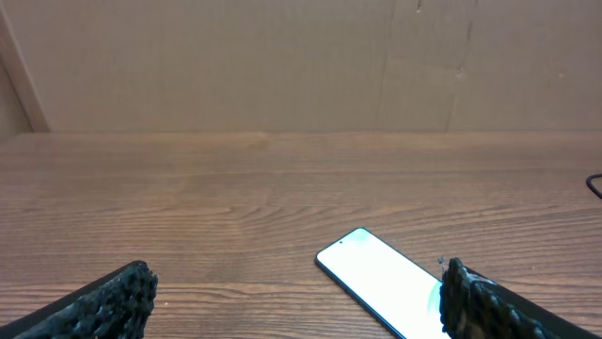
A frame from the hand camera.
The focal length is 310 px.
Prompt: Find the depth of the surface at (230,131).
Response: About 62.3 centimetres.

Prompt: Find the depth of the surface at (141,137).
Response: About 60.0 centimetres.

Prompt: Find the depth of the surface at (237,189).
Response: About 44.2 centimetres.

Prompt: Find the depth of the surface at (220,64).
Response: About 56.0 centimetres.

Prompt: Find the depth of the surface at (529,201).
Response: About 41.6 centimetres.

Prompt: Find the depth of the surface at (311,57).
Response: About 55.8 centimetres.

